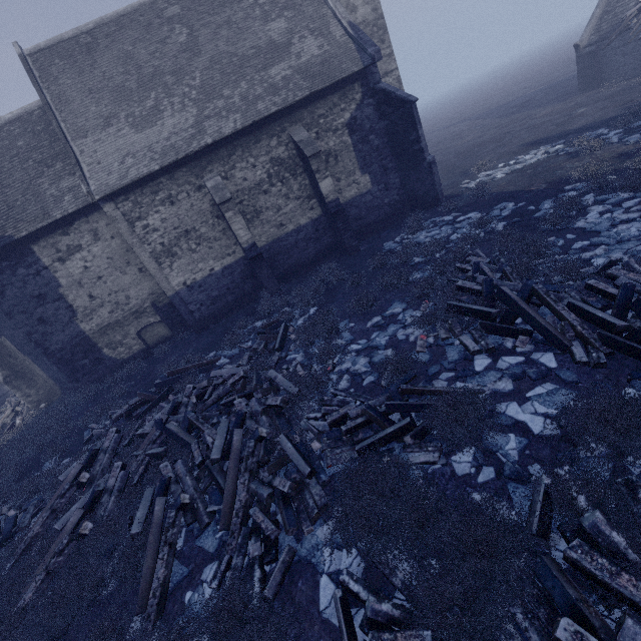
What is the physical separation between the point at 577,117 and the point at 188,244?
23.0 m

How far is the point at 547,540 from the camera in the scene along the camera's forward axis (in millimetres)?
3650

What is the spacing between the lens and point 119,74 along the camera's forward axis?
13.6 m

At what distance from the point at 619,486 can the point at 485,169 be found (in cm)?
1843

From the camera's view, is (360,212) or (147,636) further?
(360,212)

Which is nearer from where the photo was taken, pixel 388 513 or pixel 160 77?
pixel 388 513

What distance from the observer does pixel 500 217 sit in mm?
11695

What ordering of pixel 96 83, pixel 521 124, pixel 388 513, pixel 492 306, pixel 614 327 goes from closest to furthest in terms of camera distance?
pixel 388 513
pixel 614 327
pixel 492 306
pixel 96 83
pixel 521 124

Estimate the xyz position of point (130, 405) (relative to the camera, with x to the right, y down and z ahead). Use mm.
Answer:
(-6417, 2861, 10836)

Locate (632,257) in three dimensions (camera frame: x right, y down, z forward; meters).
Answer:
(6.60, -1.33, 6.79)

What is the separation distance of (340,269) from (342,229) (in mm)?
1982

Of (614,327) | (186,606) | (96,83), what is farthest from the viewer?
(96,83)

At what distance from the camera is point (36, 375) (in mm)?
16594

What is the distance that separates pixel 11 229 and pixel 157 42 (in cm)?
998

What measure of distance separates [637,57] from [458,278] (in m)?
25.6

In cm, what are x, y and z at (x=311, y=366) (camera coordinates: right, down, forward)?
(-23, 123, 865)

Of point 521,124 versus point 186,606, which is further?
point 521,124

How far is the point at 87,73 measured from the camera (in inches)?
533

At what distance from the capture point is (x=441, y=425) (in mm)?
5250

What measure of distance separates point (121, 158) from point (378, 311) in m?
12.1

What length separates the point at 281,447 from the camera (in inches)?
255

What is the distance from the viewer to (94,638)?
4.94 metres

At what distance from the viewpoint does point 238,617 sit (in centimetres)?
430
